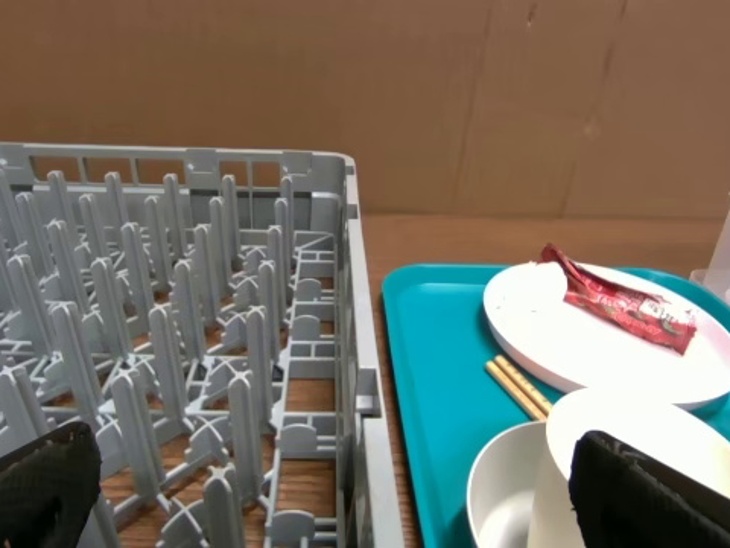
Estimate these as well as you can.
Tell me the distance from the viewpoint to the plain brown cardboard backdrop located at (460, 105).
About 22.1 in
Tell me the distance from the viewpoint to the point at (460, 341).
About 15.6 in
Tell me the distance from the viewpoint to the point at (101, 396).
About 11.3 in
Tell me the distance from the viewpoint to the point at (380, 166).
About 23.2 in
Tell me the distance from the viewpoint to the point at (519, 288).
About 17.1 in
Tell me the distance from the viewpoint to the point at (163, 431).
About 11.2 in
